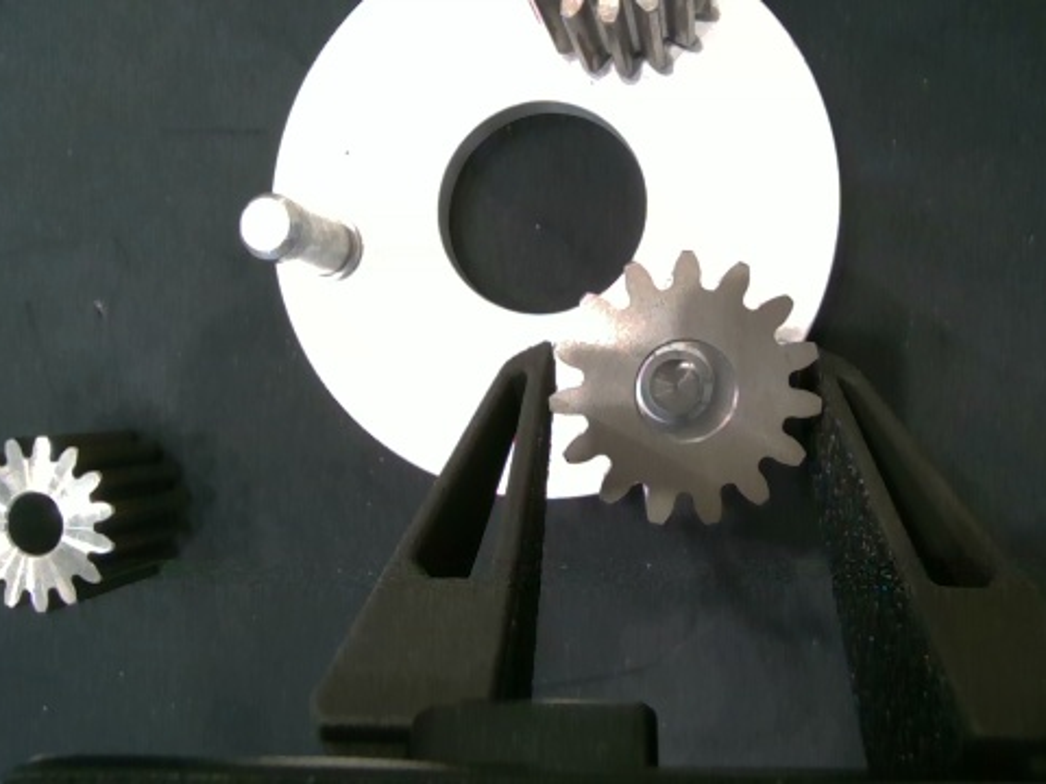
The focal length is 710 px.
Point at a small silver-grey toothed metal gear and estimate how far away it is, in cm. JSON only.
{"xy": [33, 482], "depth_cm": 16.6}
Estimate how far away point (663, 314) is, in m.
0.108
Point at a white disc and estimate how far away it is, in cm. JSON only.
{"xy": [434, 68], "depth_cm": 16.7}
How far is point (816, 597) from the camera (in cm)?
16.9
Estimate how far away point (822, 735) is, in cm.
17.0
